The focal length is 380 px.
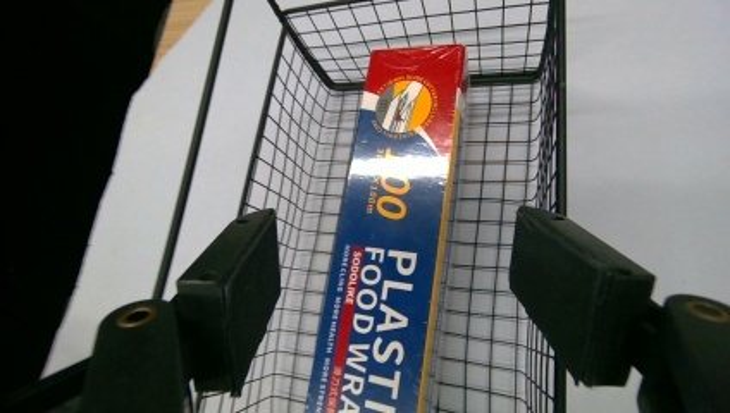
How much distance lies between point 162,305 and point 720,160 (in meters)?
0.26

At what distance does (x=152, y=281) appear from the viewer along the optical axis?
0.29 m

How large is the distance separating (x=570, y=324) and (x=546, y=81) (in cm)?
17.5

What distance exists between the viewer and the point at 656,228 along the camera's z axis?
0.19 m

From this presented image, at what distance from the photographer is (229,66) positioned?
33.0 centimetres

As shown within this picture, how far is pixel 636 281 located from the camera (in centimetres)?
6.3

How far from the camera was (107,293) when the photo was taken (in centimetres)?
30.1

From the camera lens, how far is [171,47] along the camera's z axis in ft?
1.28

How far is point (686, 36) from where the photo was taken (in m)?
0.21

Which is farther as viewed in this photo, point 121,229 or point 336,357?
point 121,229

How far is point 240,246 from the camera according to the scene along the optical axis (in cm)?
7.6

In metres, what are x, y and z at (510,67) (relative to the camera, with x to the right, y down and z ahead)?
(0.094, -0.089, 0.239)

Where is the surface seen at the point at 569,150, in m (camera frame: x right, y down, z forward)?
(0.119, -0.032, 0.217)

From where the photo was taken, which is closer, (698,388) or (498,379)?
(698,388)

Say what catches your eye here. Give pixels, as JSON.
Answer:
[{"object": "wire basket", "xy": [532, 129]}]

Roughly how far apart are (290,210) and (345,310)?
0.12 metres

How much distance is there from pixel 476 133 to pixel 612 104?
78 mm

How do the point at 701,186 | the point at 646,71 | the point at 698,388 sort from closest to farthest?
the point at 698,388 → the point at 701,186 → the point at 646,71
